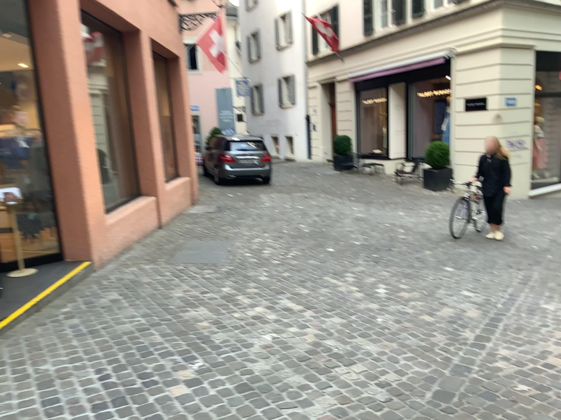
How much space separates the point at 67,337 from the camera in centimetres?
321

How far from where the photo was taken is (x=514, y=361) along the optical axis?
3.00 m

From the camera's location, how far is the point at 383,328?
11.6ft

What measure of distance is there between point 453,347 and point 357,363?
764 mm

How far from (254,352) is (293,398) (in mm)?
610

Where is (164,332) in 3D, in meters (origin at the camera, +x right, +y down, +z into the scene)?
(-0.80, 0.88, 3.33)

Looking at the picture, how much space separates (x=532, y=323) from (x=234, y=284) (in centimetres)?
260

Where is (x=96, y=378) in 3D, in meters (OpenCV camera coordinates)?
(-1.02, 0.96, 2.65)

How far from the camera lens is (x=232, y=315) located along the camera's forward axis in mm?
3725

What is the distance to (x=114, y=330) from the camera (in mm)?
3354

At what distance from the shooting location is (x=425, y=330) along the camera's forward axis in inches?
139

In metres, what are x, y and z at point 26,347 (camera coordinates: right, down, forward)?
(-1.62, 0.90, 3.01)

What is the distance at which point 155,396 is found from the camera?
2.47 m

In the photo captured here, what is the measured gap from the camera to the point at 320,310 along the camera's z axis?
388 cm

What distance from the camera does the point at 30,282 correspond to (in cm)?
418
